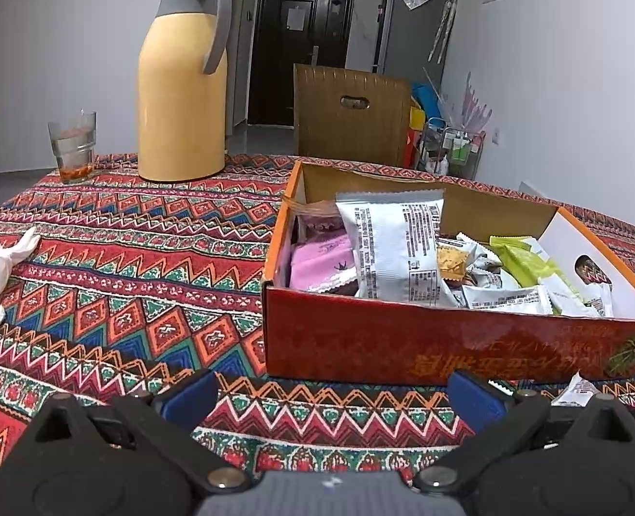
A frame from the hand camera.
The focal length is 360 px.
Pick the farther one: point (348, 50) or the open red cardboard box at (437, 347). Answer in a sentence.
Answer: Between point (348, 50) and the open red cardboard box at (437, 347), the more distant from the lens is point (348, 50).
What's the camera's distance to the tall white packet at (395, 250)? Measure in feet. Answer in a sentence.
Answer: The depth of the tall white packet at (395, 250) is 0.6 feet.
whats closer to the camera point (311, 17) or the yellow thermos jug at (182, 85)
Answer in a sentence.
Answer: Of point (311, 17) and the yellow thermos jug at (182, 85), nearest the camera position is the yellow thermos jug at (182, 85).
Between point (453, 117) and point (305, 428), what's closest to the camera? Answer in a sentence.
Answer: When point (453, 117) and point (305, 428) are compared by distance to the camera, the closer is point (305, 428).
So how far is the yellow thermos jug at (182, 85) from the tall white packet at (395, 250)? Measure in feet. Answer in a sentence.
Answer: Going straight from the yellow thermos jug at (182, 85) to the tall white packet at (395, 250) covers 1.3 feet.
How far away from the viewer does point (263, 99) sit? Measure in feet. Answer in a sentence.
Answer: Measured from the camera, point (263, 99) is 14.5 feet away.
